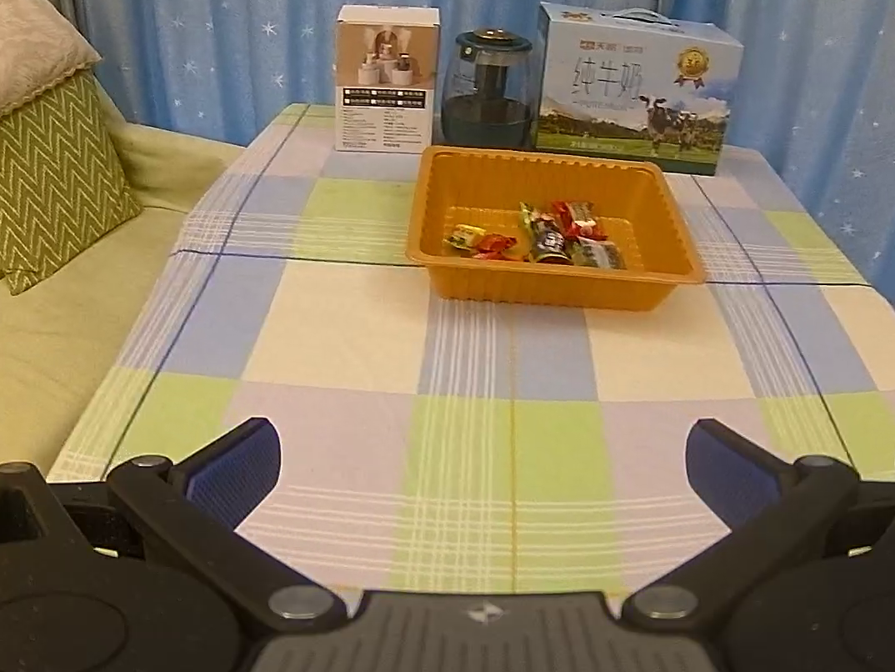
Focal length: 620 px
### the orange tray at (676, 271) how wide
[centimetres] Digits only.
27.6

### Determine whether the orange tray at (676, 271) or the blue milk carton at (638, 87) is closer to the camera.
orange tray

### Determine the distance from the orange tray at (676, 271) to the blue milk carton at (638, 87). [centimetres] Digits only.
32.8

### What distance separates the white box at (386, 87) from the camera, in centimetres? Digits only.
79.2

